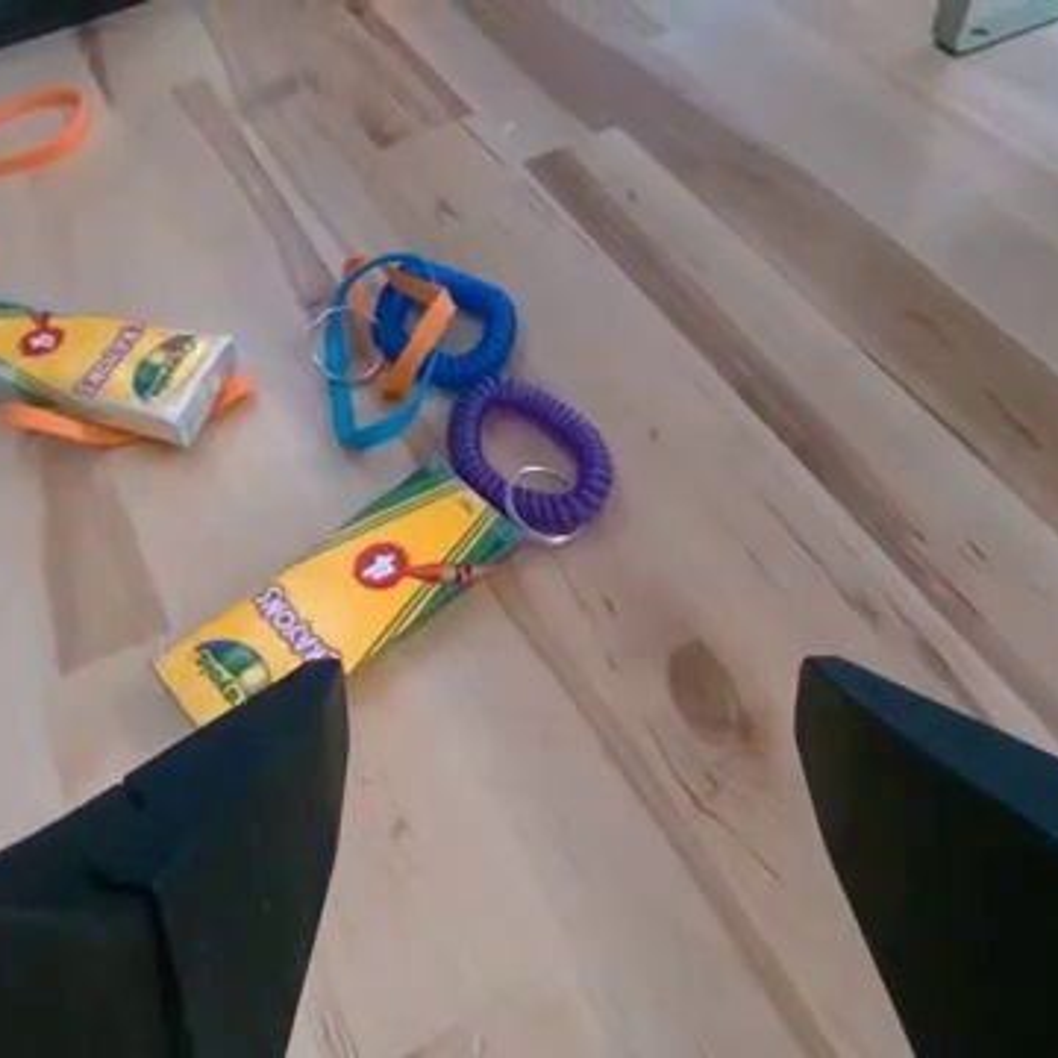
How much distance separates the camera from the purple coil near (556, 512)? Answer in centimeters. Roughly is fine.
27 centimetres or so.
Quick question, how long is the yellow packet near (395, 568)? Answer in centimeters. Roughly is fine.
Somewhere around 10 centimetres.
